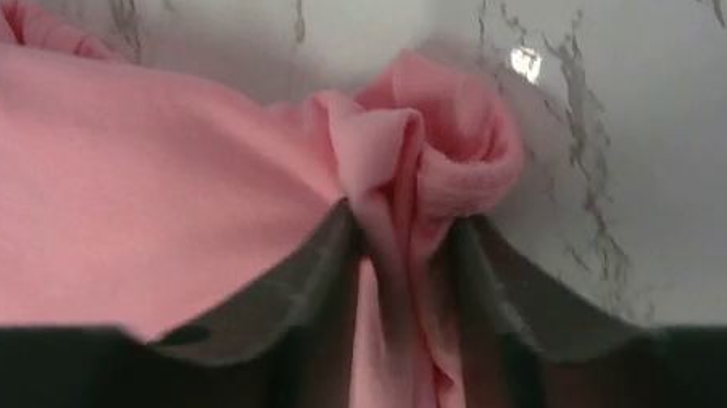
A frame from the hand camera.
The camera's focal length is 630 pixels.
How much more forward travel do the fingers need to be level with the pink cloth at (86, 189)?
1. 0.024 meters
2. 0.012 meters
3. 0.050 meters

1.

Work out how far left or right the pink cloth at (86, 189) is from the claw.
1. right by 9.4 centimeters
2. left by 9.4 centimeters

2.

